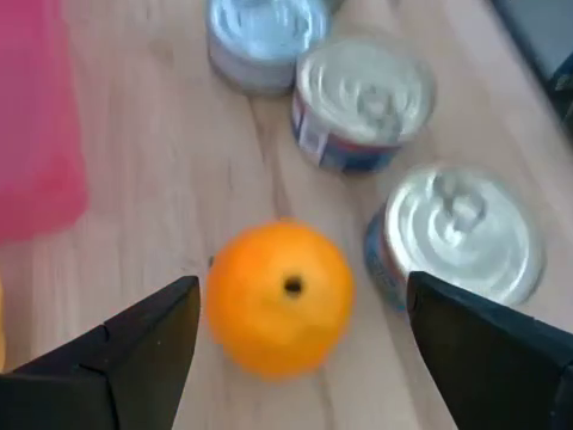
1. What's the z-distance of the point at (x=294, y=68) from the camera?
1: 10 inches
2: 19 inches
3: 5 inches
1: 10 inches
2. what's the real distance the point at (x=306, y=394) to the point at (x=153, y=194)
1: 6 inches
2: 3 inches
1: 6 inches
3. Need depth of the point at (x=153, y=194) from the camera.
1: 15 inches
2: 9 inches
3: 4 inches
4: 6 inches
2: 9 inches
4. How far off is the point at (x=371, y=74) from whoever took this picture?
1: 16 inches
2: 10 inches
2: 10 inches
5. Less than 6.2 inches from the camera: is that where the point at (x=160, y=232) is?
1: Yes
2: No
2: No
6. Judging from the image, how far is the point at (x=294, y=68) from the point at (x=371, y=74)?
1: 4 inches
2: 2 inches
2: 2 inches
